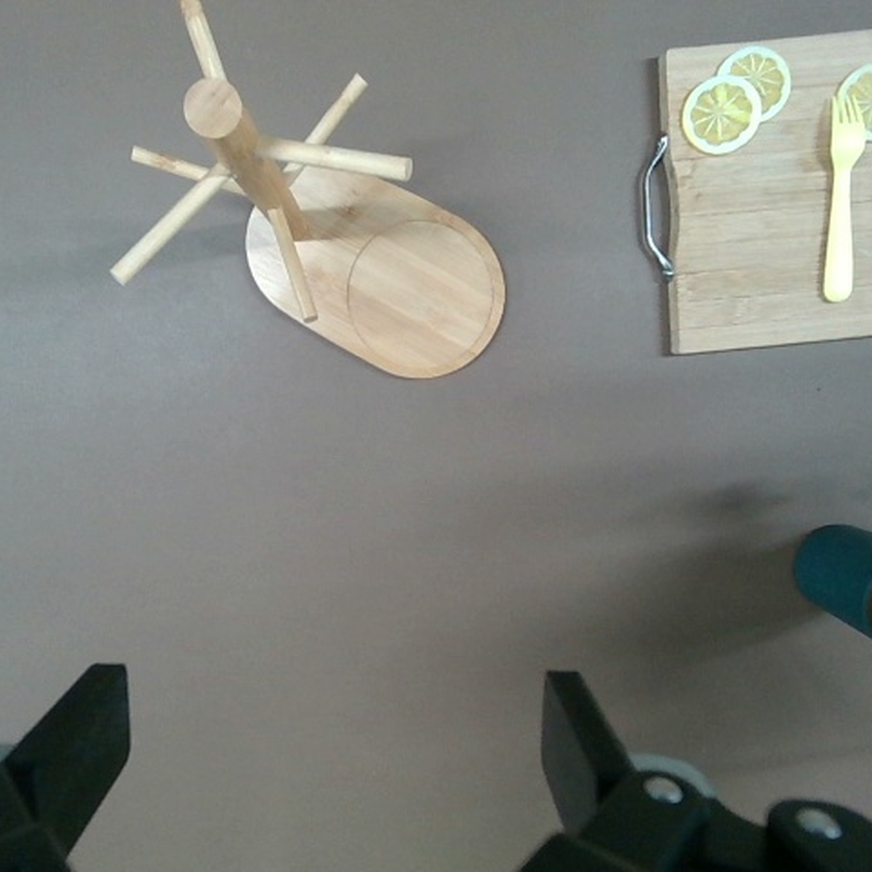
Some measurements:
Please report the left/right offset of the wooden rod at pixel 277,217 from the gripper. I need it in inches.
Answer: Left: 2.2 in
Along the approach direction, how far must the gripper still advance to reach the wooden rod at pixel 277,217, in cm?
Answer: Approx. 29.2 cm
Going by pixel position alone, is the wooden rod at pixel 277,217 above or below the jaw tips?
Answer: Above
